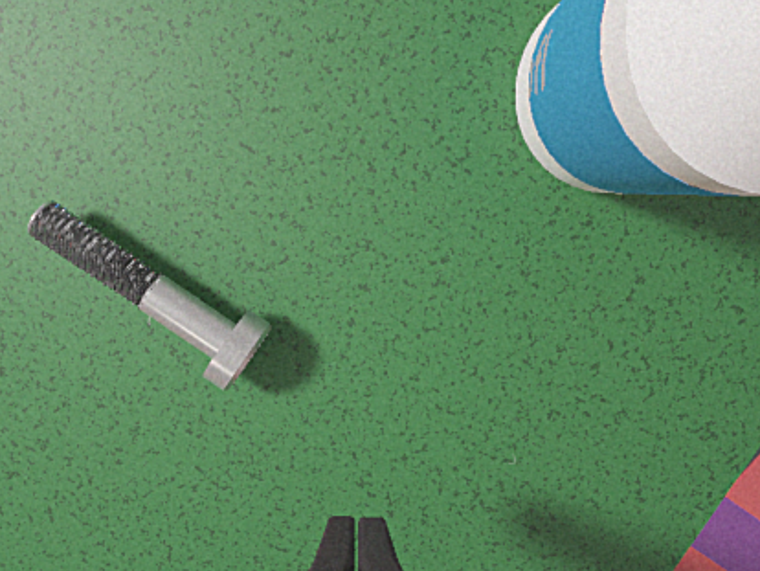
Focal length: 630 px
Is the bottle inside 20 cm of the manipulator's finger tips? True or false?

True

to reach the bolt the gripper should move how much each direction in its frame

I can touch the bolt with my fingertips by moving 5.5 cm to the left, 4.8 cm up and 4.4 cm forward.

Compute the x-y correction (end-effector frame, no approach) needed to point the gripper at point (248,164).

Depth aside, aligning with point (248,164) needs a move of 3.1 cm to the left and 8.2 cm up.

How much approach distance remains between the fingertips and point (248,164)?

The remaining forward travel before the fingers are even with point (248,164) is 5.9 cm.

